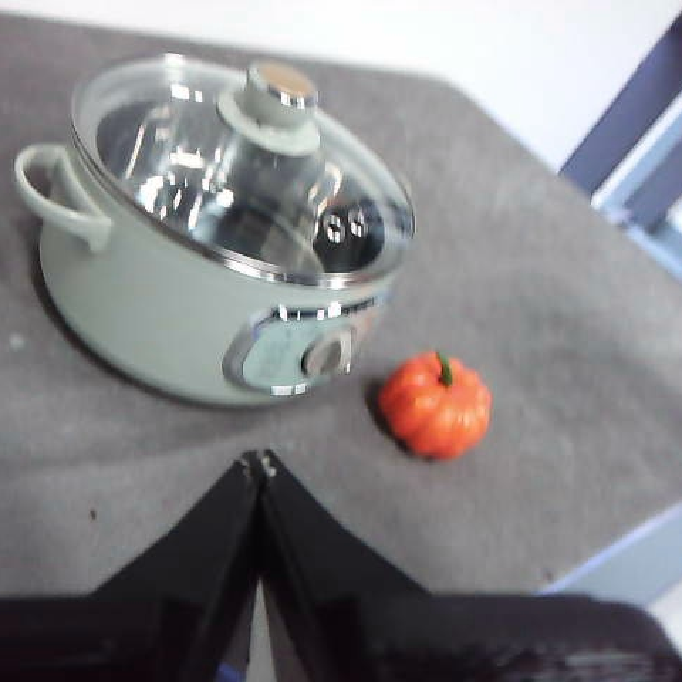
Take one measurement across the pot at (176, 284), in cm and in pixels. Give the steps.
True size: about 24.6 cm
Edge pixels: (81, 88), (345, 372)
Size in pixels = sqrt((345 - 81)^2 + (372 - 88)^2) = 388 px
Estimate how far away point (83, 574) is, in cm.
34.4
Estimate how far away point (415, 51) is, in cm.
115.9
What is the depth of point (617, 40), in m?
1.439
